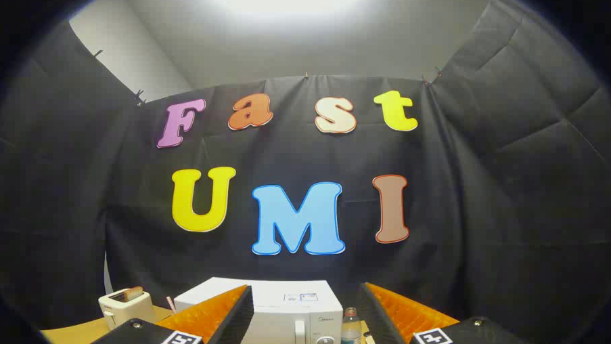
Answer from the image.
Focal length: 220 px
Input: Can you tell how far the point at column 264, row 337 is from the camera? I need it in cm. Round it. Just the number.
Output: 34
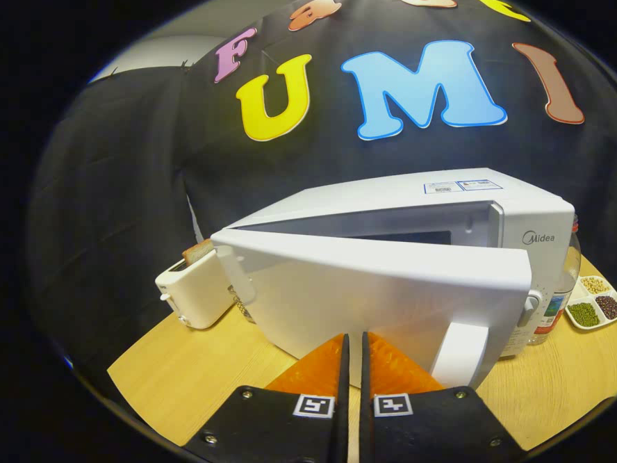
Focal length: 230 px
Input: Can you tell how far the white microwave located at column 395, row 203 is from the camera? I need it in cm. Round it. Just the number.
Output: 18
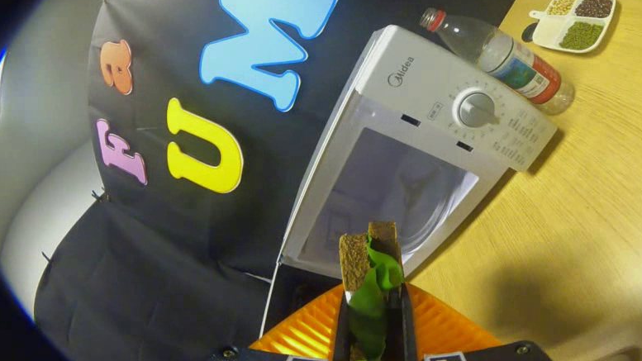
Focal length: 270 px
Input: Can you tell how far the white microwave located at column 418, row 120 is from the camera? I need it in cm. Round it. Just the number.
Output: 22
